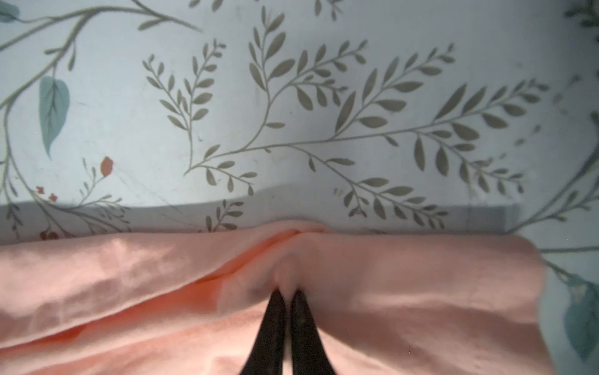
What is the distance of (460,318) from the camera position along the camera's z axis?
0.089 metres

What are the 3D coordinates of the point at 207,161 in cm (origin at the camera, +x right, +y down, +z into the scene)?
(-3.5, -0.9, 9.1)

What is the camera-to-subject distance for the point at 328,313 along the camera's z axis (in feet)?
0.305

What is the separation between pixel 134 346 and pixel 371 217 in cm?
12.8

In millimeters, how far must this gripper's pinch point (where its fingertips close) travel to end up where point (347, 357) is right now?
36

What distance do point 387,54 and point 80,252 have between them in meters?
0.152

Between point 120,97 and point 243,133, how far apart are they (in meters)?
0.054

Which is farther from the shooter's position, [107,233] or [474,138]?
[107,233]

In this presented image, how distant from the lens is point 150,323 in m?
0.094

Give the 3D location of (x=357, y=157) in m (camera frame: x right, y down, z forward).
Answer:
(0.028, -0.010, 0.085)

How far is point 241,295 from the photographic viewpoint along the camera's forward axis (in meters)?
0.089

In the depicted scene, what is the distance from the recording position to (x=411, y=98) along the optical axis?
0.263ft

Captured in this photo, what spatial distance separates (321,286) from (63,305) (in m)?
0.120

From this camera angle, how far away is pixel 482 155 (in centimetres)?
8.2

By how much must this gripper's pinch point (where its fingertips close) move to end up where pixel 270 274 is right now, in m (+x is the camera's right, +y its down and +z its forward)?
(-0.007, -0.014, -0.005)

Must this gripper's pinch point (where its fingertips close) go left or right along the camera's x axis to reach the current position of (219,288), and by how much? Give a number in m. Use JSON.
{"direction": "left", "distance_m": 0.030}

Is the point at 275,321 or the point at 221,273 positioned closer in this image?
the point at 275,321

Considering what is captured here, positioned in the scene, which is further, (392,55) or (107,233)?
(107,233)

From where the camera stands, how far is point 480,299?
8.7 centimetres

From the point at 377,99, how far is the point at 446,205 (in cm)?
4.9

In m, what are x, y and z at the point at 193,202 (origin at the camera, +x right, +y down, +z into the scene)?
(-0.043, 0.008, 0.095)

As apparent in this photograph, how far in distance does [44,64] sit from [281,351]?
142 mm

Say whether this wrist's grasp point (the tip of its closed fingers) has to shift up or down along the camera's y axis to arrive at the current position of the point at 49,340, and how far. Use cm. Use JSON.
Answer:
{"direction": "down", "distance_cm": 2.1}

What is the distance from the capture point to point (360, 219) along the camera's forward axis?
3.54 inches

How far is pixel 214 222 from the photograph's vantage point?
9.5 cm
